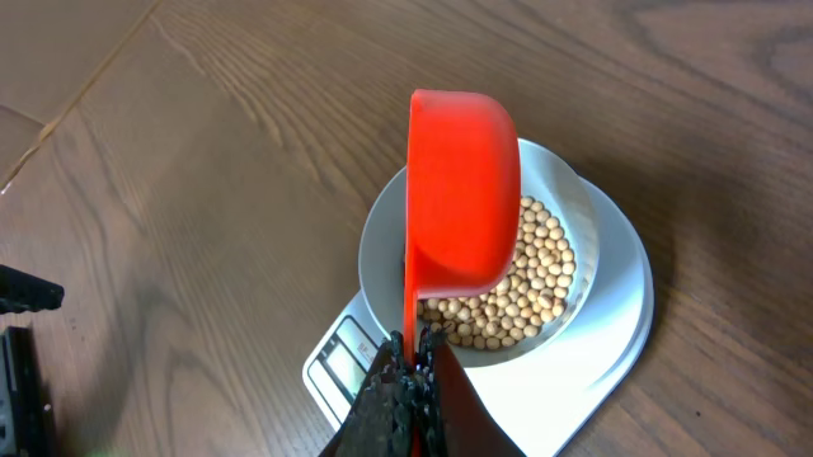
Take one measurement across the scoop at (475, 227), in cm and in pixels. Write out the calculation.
Physical size ≈ 2.7 cm
Opposite edges: (407, 226), (516, 228)
Size in the image = √((516 − 407)² + (228 − 226)²) = 109 px
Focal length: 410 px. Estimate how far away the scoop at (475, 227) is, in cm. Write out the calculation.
Depth = focal length × physical size ÷ size in the image = 410 × 2.7 ÷ 109 = 10.2 cm
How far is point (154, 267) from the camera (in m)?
0.439
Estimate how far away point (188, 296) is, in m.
0.399
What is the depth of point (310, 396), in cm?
30.1
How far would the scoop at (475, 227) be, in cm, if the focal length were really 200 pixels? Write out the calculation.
Depth = focal length × physical size ÷ size in the image = 200 × 2.7 ÷ 109 = 5.0 cm
